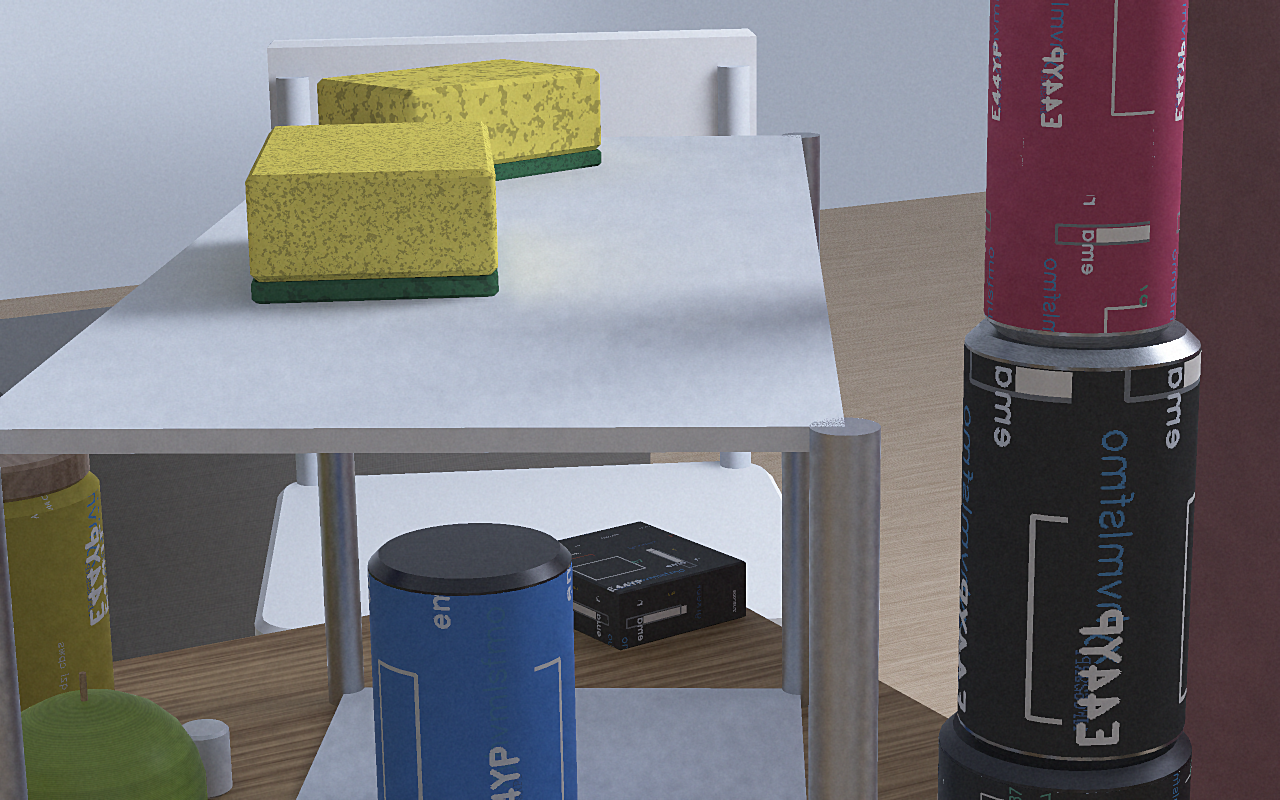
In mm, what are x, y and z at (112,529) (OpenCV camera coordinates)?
(-542, 133, 2458)

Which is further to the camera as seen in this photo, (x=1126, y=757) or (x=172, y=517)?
(x=172, y=517)

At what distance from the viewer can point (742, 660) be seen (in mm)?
1081

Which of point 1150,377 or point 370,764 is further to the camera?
point 370,764

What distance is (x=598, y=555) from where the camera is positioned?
1142 mm

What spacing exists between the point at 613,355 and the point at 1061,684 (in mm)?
172

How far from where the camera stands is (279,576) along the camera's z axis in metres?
1.872

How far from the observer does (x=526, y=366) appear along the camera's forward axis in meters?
0.584

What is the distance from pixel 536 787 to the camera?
0.859 m

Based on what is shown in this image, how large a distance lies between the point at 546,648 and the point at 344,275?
0.231 m

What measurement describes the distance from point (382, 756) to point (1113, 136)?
14.87 inches

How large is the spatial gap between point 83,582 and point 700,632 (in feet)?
0.954

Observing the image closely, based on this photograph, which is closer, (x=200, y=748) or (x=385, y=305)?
(x=385, y=305)

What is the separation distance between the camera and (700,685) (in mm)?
1052

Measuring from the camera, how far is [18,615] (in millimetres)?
971

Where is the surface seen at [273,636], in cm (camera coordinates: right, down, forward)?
(-17.2, 11.1, 112.2)

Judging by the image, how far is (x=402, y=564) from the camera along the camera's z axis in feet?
2.794
